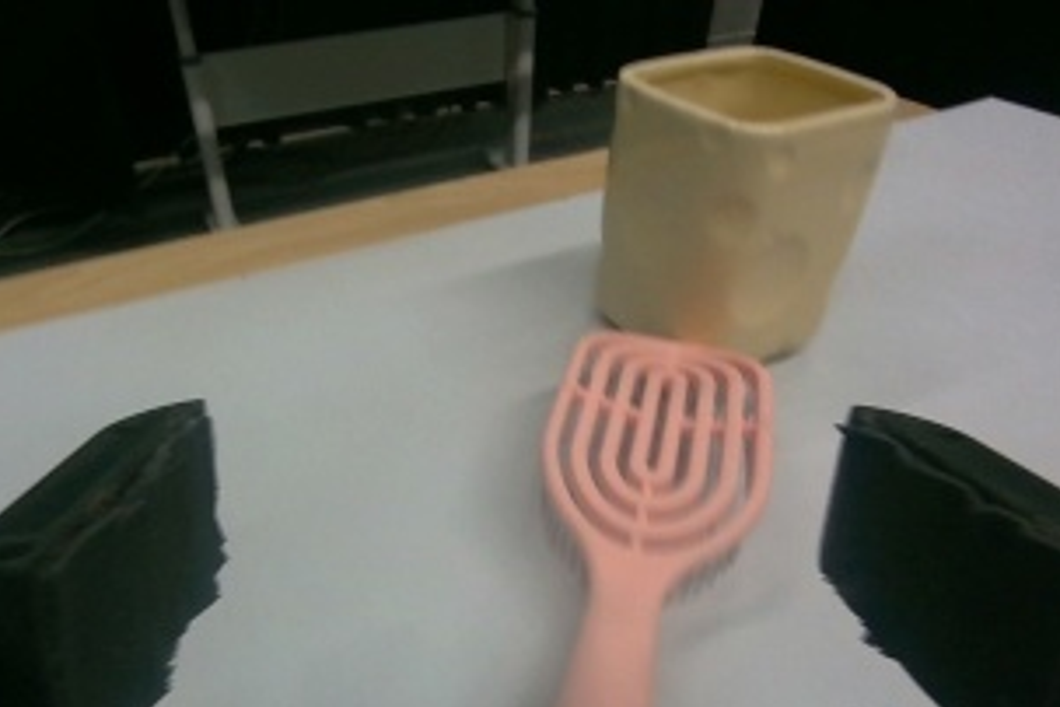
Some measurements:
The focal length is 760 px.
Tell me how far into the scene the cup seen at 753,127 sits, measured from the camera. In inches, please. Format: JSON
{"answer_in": 10.0}
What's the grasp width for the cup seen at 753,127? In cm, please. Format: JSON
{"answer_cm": 9.6}
